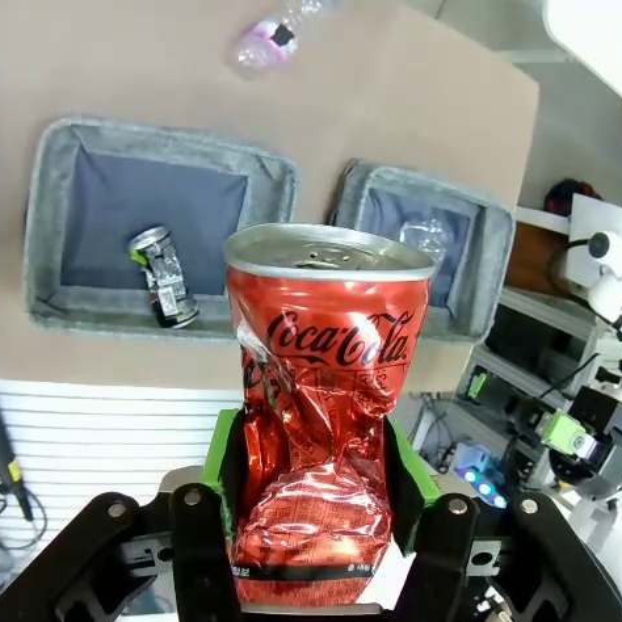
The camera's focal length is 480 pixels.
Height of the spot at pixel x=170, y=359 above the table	0 millimetres
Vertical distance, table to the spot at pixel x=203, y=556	505 millimetres
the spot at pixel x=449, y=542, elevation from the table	521 millimetres
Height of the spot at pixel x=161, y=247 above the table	50 millimetres
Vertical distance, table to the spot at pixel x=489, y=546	523 millimetres
